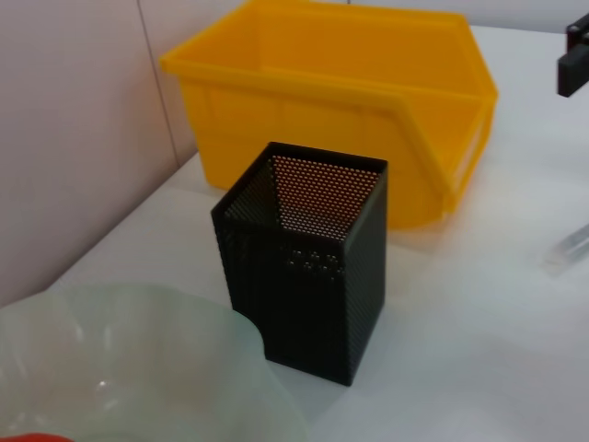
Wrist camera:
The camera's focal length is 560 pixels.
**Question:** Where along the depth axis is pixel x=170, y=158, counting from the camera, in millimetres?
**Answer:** I'd say 513 millimetres.

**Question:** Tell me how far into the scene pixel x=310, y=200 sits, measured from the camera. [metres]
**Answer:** About 0.335 metres.

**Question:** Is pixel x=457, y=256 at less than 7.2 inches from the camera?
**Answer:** No.

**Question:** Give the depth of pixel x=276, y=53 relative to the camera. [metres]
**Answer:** Depth: 0.502 metres.

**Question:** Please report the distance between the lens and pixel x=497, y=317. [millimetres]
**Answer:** The camera is 348 millimetres from pixel x=497, y=317.

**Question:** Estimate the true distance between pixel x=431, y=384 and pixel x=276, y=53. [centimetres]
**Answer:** They're about 31.8 centimetres apart.

